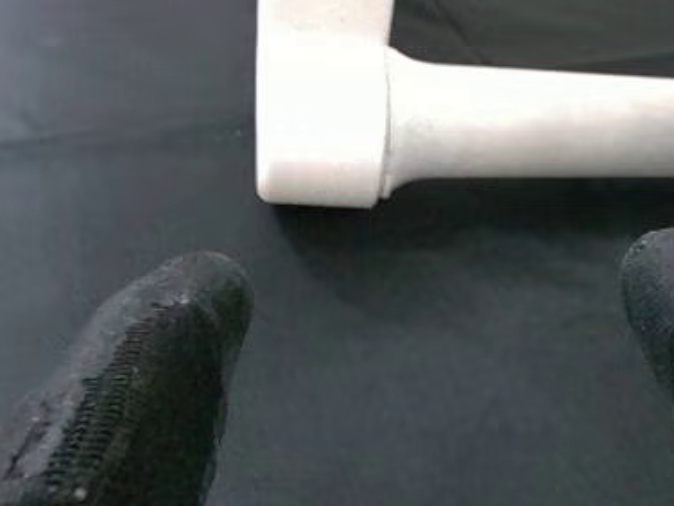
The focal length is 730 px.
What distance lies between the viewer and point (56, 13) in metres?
0.343

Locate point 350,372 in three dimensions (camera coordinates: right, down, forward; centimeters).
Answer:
(0.4, 3.3, 20.9)

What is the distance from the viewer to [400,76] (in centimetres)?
22.0

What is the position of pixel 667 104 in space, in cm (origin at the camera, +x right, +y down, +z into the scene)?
(10.7, -4.8, 22.7)

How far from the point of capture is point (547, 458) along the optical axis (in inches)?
7.60

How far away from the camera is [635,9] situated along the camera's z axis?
366 mm

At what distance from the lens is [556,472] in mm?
190

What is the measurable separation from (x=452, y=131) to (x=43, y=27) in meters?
0.213

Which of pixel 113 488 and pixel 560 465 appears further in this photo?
pixel 560 465

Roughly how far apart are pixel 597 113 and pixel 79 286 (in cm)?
17.0

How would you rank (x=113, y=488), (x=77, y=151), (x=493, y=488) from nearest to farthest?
(x=113, y=488) < (x=493, y=488) < (x=77, y=151)

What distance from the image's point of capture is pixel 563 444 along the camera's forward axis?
0.196 meters

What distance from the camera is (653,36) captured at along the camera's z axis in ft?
1.137

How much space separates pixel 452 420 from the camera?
20.0 centimetres

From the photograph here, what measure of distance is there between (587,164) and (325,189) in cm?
8.7

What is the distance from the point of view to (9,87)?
0.301 m

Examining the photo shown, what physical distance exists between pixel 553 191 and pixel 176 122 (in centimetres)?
14.5

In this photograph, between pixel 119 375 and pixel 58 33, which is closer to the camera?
pixel 119 375

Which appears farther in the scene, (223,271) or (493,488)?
(493,488)

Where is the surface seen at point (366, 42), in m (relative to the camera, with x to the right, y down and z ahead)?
(0.009, -0.064, 0.219)

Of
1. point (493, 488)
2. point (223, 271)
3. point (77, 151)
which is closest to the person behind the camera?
point (223, 271)

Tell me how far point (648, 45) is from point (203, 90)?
0.213 m

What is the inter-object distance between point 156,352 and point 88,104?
0.241m
